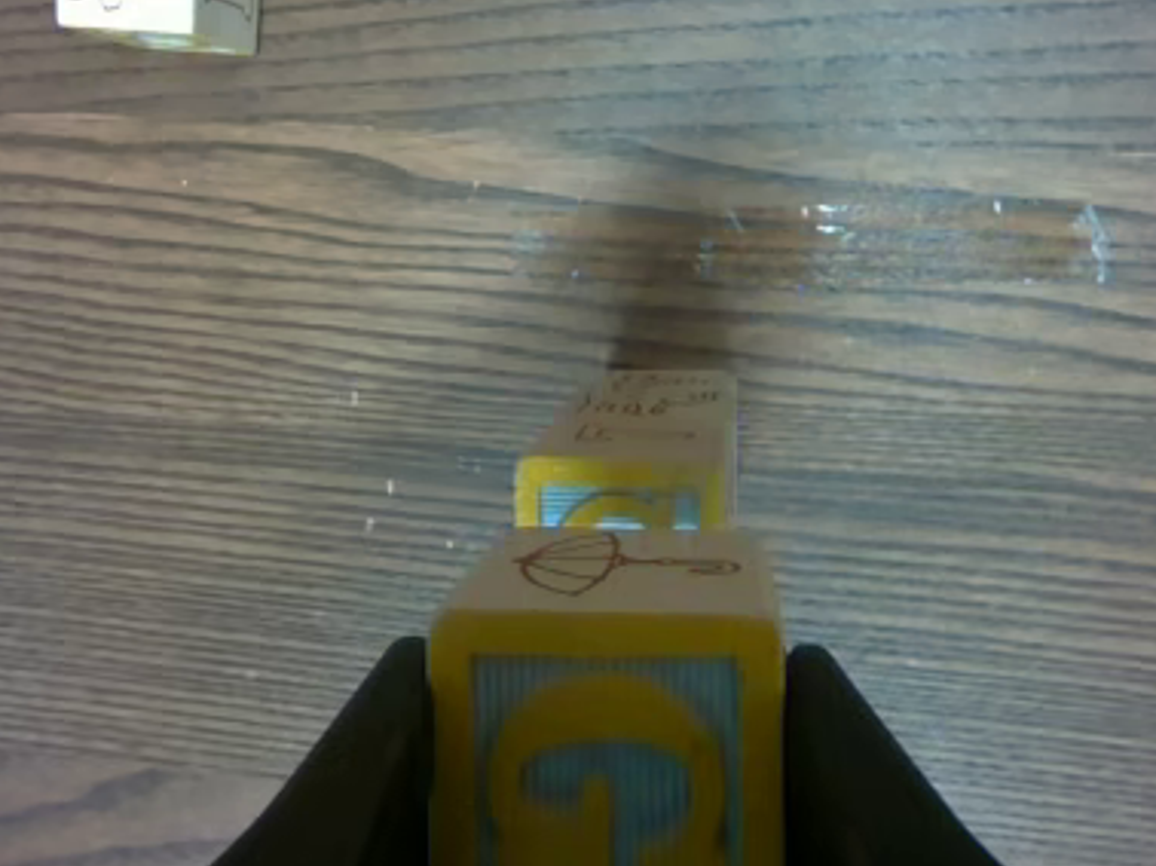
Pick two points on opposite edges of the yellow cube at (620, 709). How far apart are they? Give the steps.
Actual size ~ 2.9 cm
Endpoints: (435, 709), (781, 709)
Size in pixels = 781 - 435 = 346 px
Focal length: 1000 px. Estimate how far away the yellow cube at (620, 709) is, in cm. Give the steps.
Depth = focal length * actual size / size in pixels = 1000 * 2.9 / 346 = 8.4 cm
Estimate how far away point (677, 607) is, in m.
0.084
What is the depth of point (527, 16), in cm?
22.3
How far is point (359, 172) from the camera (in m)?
0.231
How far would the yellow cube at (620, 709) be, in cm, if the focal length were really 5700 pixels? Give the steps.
Depth = focal length * actual size / size in pixels = 5700 * 2.9 / 346 = 47.8 cm
